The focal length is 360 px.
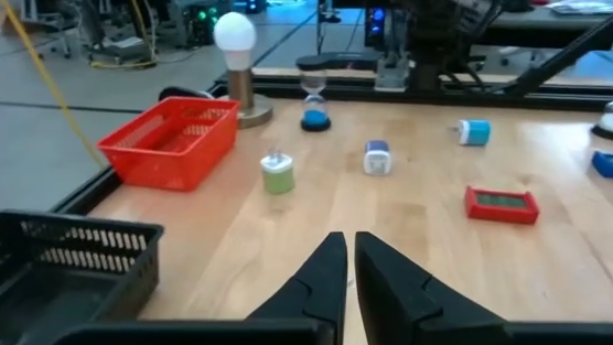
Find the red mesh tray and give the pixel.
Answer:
(169, 144)

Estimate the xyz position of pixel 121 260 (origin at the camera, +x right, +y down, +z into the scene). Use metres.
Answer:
(-0.150, 0.072, 0.290)

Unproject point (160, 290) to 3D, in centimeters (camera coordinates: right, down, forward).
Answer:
(-11.9, 9.6, 28.9)

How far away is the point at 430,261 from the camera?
0.300 meters

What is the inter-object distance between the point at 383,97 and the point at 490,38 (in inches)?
17.56

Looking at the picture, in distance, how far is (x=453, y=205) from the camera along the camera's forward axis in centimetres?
36.3

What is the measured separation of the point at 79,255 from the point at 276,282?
0.167 m

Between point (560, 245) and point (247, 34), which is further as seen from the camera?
point (247, 34)

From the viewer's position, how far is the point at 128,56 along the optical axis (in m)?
3.635

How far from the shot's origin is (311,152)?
18.57 inches

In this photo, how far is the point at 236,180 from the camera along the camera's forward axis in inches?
16.62

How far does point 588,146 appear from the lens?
1.487 ft

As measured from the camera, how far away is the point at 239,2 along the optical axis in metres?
4.420

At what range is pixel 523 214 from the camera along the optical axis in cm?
32.9

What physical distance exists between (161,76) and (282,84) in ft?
10.097

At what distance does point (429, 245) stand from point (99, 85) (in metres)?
3.632

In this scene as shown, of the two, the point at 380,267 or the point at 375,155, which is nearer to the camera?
the point at 380,267

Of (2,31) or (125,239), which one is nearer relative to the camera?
(125,239)
